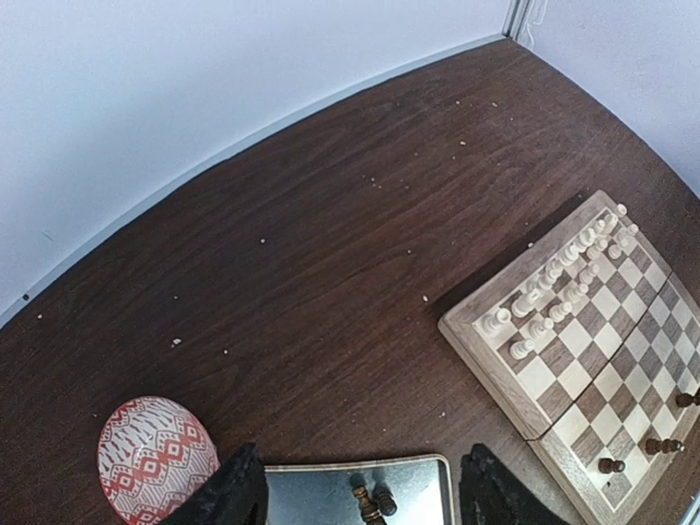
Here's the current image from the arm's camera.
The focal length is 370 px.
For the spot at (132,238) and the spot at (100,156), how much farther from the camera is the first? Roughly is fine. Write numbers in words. Five centimetres
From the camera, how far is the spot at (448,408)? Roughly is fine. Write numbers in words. Thirty-one centimetres
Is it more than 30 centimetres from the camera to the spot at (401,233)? Yes
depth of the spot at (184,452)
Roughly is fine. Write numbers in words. Twenty-eight centimetres
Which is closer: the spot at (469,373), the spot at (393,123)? The spot at (469,373)
